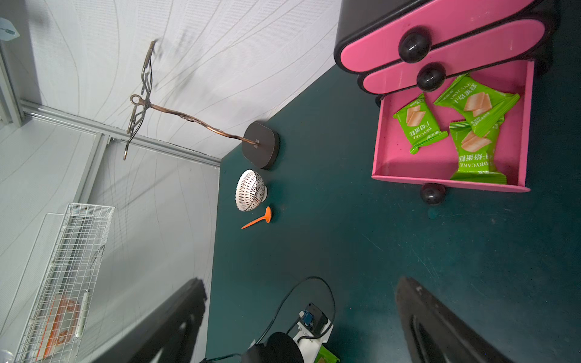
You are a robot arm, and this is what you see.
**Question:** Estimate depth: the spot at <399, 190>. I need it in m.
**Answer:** 0.338

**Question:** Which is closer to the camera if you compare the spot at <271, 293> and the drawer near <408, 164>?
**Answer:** drawer near <408, 164>

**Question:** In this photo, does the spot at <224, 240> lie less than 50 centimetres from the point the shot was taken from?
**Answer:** Nope.

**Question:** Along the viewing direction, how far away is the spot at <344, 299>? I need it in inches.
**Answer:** 14.1

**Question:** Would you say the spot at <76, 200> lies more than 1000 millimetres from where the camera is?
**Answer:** Nope.

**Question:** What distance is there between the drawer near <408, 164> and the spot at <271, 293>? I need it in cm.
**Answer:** 40.1

